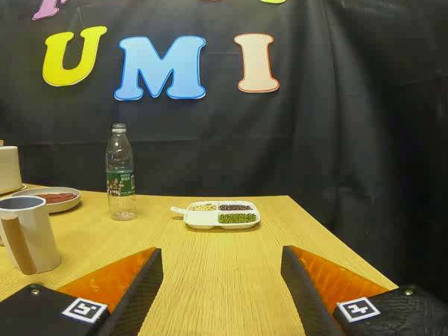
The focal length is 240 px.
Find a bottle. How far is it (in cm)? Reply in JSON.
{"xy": [119, 157], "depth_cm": 46.9}
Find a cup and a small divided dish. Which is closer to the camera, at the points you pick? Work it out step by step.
Cup: pixel (27, 222), depth ≈ 21.4 cm
Small divided dish: pixel (199, 218), depth ≈ 44.4 cm
Depths: 21.4 < 44.4
Answer: cup
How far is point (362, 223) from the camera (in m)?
0.694
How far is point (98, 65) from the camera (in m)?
0.813
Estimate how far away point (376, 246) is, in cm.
63.4
